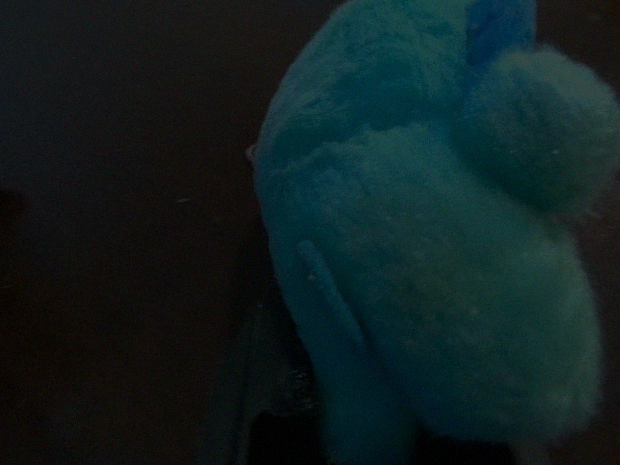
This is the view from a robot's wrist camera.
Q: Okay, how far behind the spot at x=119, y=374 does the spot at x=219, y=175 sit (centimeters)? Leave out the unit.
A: 2.9
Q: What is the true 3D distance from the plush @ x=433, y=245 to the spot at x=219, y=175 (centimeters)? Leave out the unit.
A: 8.9
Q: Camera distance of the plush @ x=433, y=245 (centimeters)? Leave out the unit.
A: 5.7
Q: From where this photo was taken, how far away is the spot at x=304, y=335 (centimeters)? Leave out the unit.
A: 6.7
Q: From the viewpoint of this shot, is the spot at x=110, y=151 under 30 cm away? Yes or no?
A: Yes
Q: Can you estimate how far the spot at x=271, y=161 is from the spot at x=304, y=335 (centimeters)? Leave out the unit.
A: 3.1
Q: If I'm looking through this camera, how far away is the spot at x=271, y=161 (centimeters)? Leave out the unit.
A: 7.6
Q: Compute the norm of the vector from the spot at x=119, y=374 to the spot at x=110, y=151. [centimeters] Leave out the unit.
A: 7.8
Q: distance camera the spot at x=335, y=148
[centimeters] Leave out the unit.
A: 6.8
